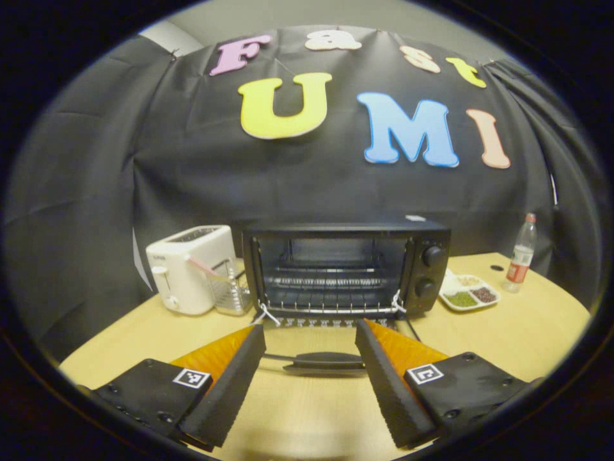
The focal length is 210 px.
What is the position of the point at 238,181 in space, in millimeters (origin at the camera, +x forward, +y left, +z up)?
(642, 230, 188)

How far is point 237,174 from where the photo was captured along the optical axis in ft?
2.090

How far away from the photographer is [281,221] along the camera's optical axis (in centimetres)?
39.4

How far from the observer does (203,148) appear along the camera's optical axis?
62.0 centimetres

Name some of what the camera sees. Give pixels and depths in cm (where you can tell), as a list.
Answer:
- electric oven (345, 268): 49.1 cm
- table (495, 333)
- bottle (519, 252)
- white toaster (190, 268): 35.5 cm

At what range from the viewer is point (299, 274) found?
47.6cm

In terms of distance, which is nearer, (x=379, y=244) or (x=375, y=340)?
(x=375, y=340)

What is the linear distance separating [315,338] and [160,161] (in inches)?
34.13

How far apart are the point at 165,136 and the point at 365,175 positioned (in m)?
0.803

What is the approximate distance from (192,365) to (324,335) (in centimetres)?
29.9

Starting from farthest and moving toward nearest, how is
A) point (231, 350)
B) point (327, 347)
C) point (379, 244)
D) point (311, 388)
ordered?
point (379, 244) > point (327, 347) > point (311, 388) > point (231, 350)

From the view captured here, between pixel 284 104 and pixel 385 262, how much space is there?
661 mm

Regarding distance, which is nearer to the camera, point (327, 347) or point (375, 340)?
point (375, 340)

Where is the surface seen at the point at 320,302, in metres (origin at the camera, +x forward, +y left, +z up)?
(0.387, -0.028, -0.164)

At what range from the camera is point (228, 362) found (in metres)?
0.081

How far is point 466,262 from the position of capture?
1.777ft

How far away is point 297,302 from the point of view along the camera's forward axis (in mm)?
390

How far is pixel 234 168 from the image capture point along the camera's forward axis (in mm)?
633
